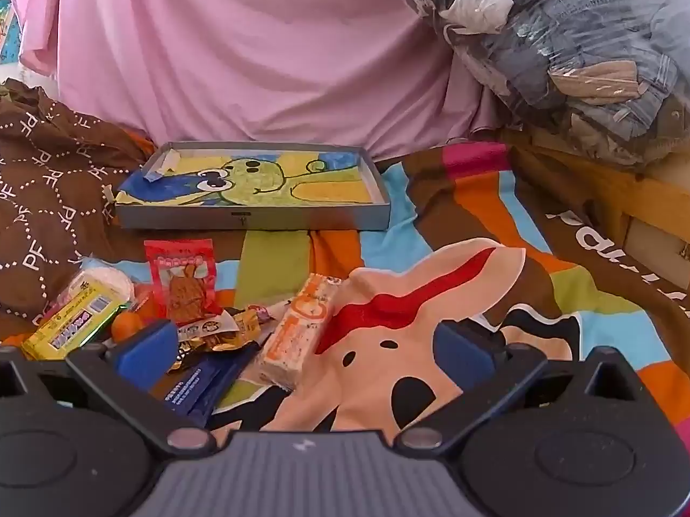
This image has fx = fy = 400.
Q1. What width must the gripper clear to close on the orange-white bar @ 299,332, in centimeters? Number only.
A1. 3.5

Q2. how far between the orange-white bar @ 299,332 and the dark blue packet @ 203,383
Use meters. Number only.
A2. 0.089

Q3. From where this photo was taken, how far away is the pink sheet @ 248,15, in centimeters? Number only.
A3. 64.4

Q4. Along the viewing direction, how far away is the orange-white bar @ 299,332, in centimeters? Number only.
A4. 31.9

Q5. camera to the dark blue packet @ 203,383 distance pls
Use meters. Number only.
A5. 0.279

